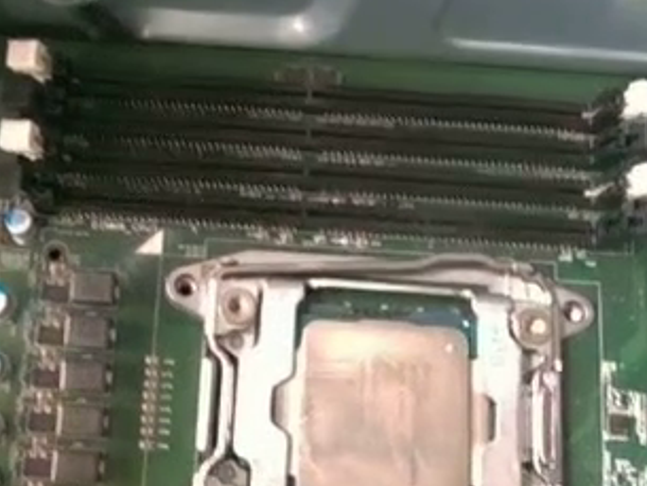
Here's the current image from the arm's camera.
- Is the separation between the cpu cover at (245, 423) and the camera under 78 millimeters? Yes or no?
- no
- Guess how far the surface at (151, 128) is from the lens. No need to be exact.
- 207 millimeters
- Tell me the distance from the viewpoint to the surface at (442, 450). No need to be exact.
- 192 millimeters
- I need to know: is the surface at (622, 209) over 500 millimeters from the camera? Yes or no?
- no
